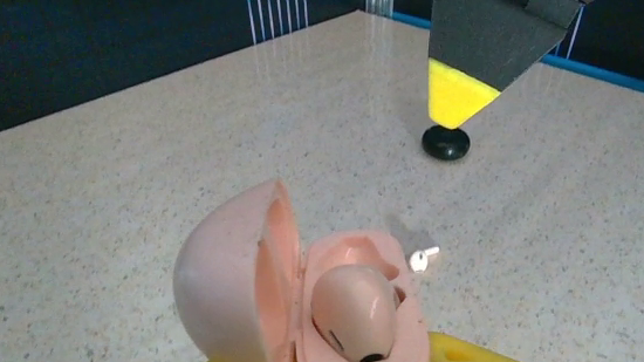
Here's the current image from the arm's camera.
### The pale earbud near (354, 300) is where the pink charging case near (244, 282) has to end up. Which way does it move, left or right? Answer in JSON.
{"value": "right"}

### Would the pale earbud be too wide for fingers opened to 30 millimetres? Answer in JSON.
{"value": false}

